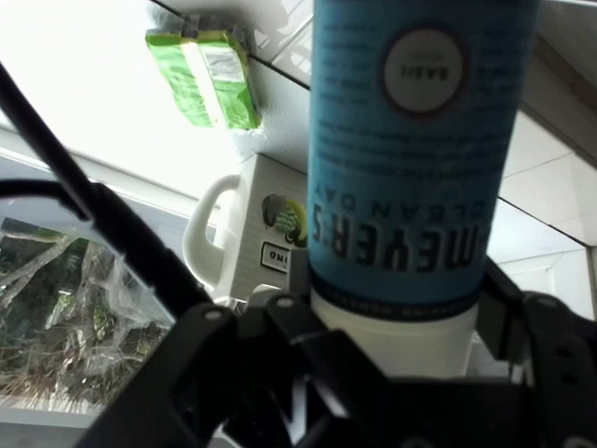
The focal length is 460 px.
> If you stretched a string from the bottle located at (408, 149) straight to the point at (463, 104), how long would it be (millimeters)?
16 millimeters
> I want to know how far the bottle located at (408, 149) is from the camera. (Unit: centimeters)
11.0 centimeters
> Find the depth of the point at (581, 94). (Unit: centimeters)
51.2 centimeters
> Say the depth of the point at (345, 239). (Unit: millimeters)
126 millimeters
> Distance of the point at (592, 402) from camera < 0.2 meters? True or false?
true
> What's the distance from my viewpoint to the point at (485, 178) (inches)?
4.6 inches
